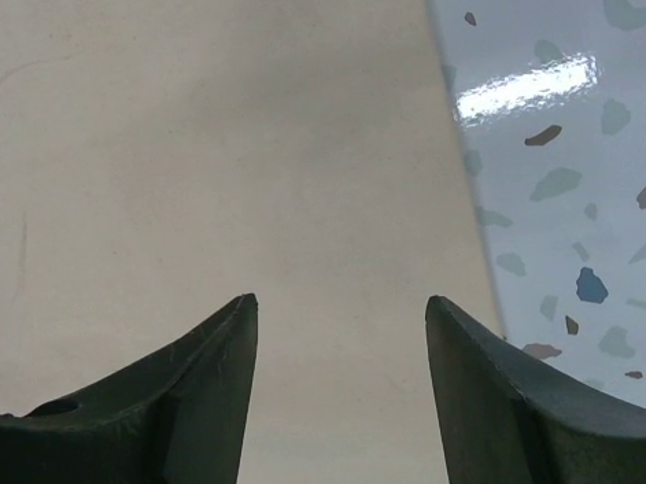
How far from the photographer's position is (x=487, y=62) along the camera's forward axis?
19.4 centimetres

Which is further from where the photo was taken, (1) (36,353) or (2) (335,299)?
(1) (36,353)

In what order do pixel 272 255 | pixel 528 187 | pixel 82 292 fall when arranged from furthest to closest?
pixel 82 292 → pixel 272 255 → pixel 528 187

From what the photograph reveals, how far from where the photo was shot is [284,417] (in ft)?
0.998

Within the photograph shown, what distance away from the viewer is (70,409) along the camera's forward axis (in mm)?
73

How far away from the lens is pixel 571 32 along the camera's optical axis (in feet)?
0.608

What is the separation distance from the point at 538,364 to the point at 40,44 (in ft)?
0.694

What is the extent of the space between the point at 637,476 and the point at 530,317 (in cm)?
21.4

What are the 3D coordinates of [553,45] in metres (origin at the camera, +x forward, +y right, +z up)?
(0.188, 0.082, 0.070)

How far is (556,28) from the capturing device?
0.185m

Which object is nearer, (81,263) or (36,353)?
(81,263)

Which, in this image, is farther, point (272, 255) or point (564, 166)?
point (272, 255)

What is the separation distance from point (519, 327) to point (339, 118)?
13.1 cm

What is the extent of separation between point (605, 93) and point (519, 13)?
0.148ft

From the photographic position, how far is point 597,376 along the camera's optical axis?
263 millimetres

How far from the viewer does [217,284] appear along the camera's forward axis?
261 mm

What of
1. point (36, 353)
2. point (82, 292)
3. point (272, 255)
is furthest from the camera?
point (36, 353)

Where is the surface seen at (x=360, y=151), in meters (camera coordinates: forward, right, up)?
(0.218, 0.015, 0.036)

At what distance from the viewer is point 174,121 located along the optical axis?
0.220 metres

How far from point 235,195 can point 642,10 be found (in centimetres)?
16.8

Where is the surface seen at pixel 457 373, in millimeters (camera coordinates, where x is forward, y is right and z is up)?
(107, 27, -26)

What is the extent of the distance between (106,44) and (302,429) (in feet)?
0.722

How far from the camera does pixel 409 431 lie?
299 mm
